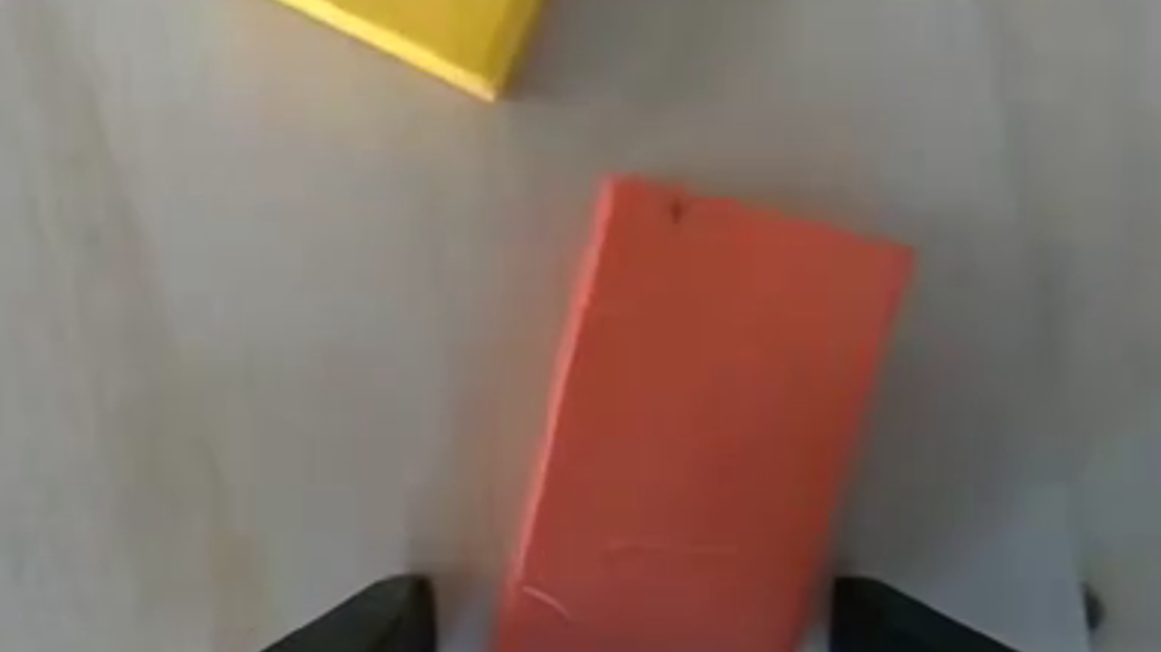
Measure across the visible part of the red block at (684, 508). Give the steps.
Actual size ≈ 2.8 cm
Opposite edges: (536, 471), (829, 546)
Apparent size = √((829 − 536)² + (546 − 471)²) = 302 px
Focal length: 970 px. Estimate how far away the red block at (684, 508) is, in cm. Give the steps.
Distance = focal length × actual size / apparent size = 970 × 2.8 / 302 = 9.0 cm
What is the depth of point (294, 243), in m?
0.10
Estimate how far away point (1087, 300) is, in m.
0.10
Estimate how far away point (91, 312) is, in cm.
9.8
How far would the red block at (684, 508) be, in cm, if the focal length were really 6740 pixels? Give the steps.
Distance = focal length × actual size / apparent size = 6740 × 2.8 / 302 = 62.5 cm
